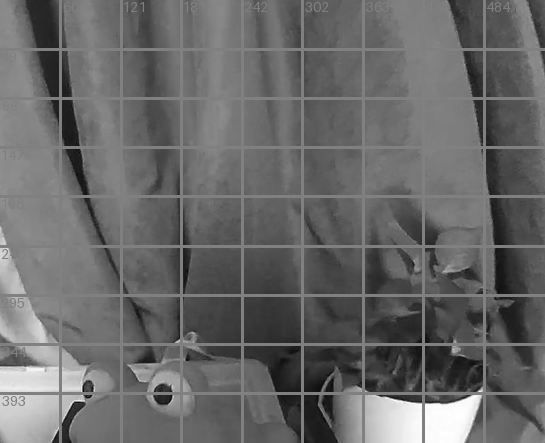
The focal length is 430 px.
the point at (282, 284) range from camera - 43.1 centimeters
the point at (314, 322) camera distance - 52.6 centimeters
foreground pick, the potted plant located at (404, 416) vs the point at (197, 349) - The potted plant located at (404, 416)
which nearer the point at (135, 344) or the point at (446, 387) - The point at (446, 387)
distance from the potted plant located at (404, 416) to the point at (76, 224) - 33.4 centimeters
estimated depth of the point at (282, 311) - 43.9 centimeters
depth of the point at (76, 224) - 38.1 centimeters
